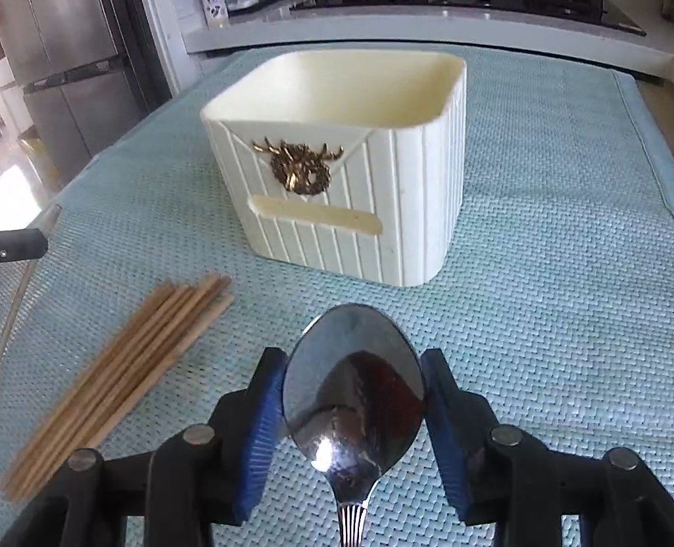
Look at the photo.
the spoon at <355, 388> to the point at <644, 75> straight line - 73.2 cm.
the point at <648, 241> to the point at <671, 434> straight line - 16.7 cm.
the point at <324, 417> to the point at <176, 191> straight line - 37.6 cm.
the point at <649, 349> to the point at <671, 265> straight line - 9.2 cm.
which farther the spoon at <355, 388> vs the point at <671, 434> - The point at <671, 434>.
the point at <648, 241> distance from viewpoint - 26.2 cm.
